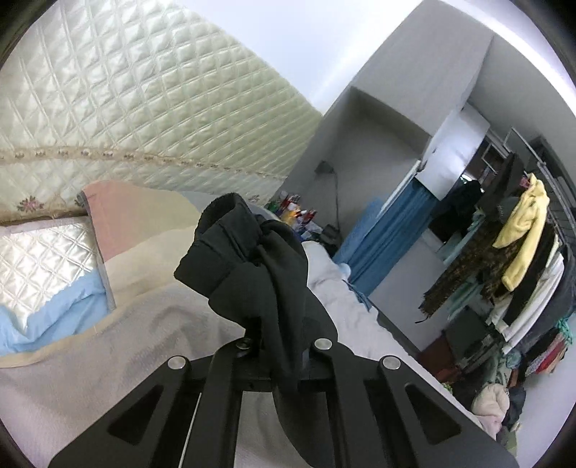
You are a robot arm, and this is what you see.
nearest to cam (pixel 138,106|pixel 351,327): Pixel 138,106.
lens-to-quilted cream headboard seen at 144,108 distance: 0.33 m.
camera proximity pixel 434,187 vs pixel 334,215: Pixel 334,215.
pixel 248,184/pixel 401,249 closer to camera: Pixel 248,184.
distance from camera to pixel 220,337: 0.31 m.
